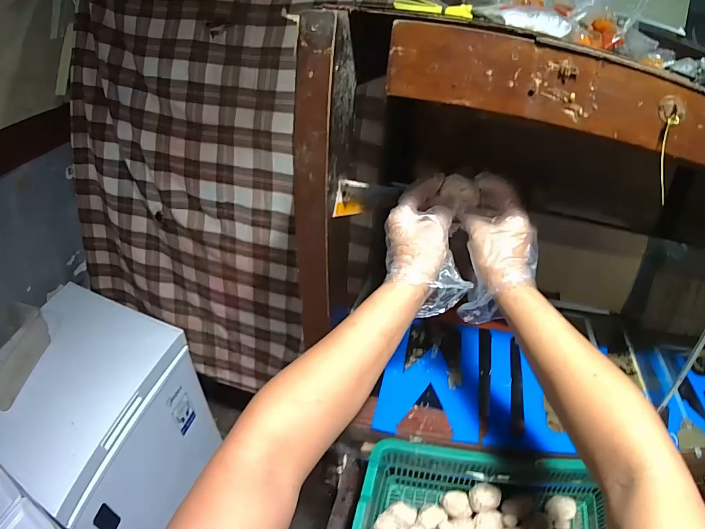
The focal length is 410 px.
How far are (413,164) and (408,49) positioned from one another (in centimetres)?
39.1

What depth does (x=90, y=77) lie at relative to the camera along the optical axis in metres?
0.791

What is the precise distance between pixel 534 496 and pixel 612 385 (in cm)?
35.7

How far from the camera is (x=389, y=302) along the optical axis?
1.303 ft

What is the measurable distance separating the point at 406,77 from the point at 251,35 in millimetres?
522

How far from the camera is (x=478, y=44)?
280 mm

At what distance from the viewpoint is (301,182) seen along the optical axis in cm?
36.2

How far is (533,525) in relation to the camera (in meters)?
0.462

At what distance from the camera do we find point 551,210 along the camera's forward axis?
25.39 inches

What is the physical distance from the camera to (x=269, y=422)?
0.312 meters

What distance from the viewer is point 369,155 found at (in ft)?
2.509

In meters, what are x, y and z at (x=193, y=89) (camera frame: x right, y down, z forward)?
(-0.350, -0.353, 0.765)

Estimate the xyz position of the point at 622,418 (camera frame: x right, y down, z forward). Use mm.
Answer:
(208, 128, 259)

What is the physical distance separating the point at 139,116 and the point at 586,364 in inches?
38.11

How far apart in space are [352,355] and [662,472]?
0.908 ft

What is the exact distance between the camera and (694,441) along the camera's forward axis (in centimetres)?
44.7

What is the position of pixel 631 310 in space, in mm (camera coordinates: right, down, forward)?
(572, 103, 707)
